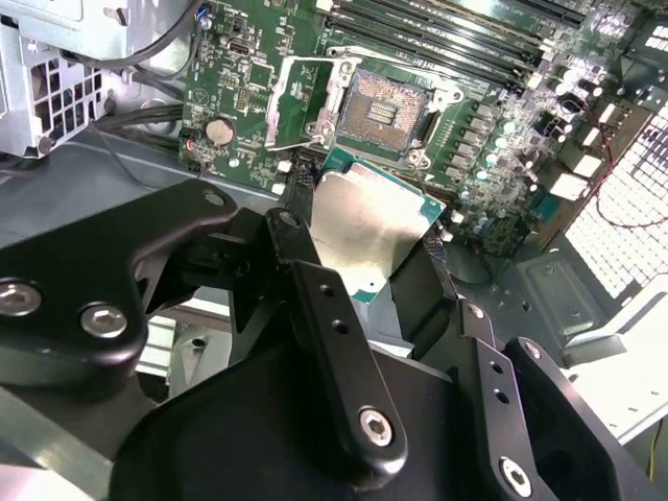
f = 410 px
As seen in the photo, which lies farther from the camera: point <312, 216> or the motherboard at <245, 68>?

motherboard at <245, 68>

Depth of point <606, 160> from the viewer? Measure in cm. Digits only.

29.4

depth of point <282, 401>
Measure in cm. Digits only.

7.1

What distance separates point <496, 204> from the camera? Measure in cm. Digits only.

35.0

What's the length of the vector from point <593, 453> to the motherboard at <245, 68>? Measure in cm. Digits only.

29.2

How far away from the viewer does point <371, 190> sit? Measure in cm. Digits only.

14.0

